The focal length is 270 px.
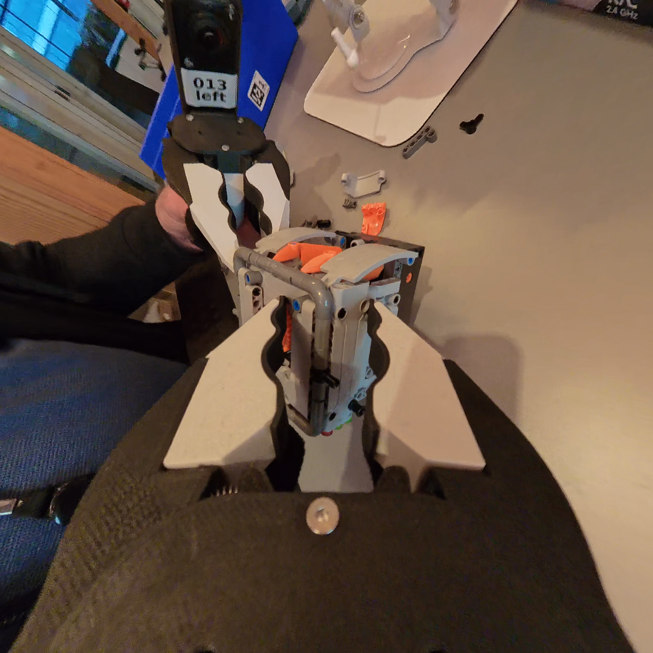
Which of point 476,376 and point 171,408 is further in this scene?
point 476,376

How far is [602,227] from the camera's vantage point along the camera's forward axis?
17.5 cm

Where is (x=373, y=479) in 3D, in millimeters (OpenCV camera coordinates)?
(38, 122, 220)

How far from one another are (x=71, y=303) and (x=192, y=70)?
297mm

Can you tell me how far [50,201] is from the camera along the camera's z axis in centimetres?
60.0

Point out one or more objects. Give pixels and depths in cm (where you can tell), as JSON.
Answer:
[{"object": "tabletop", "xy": [530, 282], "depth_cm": 19.1}, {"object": "grey-and-orange brick model", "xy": [318, 279]}]

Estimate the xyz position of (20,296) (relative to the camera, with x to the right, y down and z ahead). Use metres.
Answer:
(-0.325, -0.032, 0.291)

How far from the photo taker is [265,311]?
0.118 meters

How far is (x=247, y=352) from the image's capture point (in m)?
0.094

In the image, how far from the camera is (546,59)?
21.8 centimetres

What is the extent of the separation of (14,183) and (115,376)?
2.070 ft

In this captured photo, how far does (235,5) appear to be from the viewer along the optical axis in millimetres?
166

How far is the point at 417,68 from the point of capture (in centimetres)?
28.9

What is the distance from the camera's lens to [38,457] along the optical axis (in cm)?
19.1

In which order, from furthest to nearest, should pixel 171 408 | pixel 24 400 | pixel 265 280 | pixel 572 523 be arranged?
pixel 24 400 → pixel 265 280 → pixel 171 408 → pixel 572 523

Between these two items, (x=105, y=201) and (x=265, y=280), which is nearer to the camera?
(x=265, y=280)

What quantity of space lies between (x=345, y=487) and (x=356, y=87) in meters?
0.441

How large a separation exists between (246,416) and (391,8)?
19.25 inches
